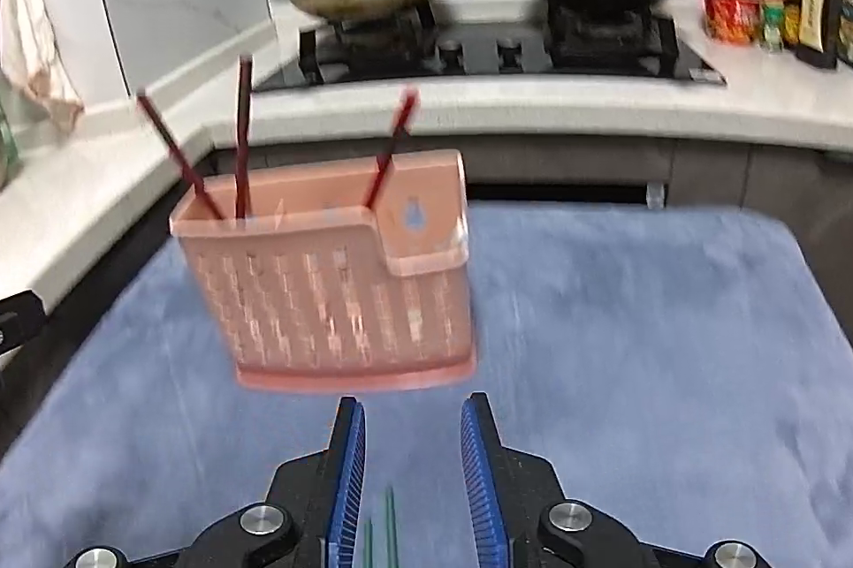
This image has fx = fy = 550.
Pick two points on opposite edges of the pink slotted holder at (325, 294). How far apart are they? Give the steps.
True size ≈ 16.5 cm
Edge pixels: (314, 164), (334, 391)
Size in the image = √((334 - 314)² + (391 - 164)²) = 228 px
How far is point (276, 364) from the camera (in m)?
0.40
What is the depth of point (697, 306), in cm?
41.6
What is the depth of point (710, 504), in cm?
28.0
